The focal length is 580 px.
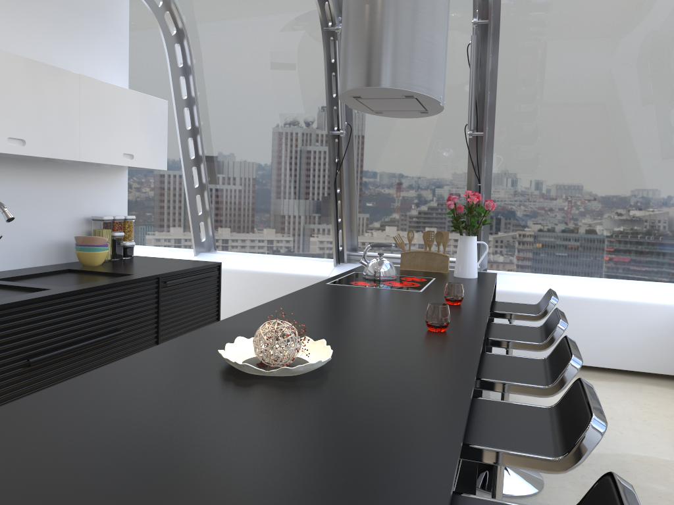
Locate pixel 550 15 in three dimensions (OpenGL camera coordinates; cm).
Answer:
(169, 188, -462)

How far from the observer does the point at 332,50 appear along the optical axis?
5171mm

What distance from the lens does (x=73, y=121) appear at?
3438mm

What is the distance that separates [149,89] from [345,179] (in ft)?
7.39

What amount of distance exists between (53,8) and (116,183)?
1.24 metres

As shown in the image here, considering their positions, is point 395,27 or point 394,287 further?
point 394,287

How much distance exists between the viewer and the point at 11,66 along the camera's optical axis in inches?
118

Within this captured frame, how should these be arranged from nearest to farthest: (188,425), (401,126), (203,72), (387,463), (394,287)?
(387,463)
(188,425)
(394,287)
(401,126)
(203,72)

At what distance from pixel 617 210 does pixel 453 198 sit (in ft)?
6.44

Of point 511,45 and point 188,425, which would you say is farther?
point 511,45

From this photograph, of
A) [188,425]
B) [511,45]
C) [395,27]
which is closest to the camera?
[188,425]

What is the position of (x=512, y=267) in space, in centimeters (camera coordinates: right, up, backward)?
(165, -14, -548)

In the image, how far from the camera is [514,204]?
5.26m

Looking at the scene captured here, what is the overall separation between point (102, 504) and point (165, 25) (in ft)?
17.0

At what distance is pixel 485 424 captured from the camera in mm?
1634

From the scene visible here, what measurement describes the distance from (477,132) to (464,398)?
3752 mm

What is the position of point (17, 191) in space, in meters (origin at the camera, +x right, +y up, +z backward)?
(-1.92, 0.37, -3.50)

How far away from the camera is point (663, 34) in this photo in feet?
14.7

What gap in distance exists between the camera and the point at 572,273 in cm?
534

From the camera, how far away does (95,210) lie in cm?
417

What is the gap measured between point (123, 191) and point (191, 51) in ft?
6.24

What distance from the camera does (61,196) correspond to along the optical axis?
385 cm
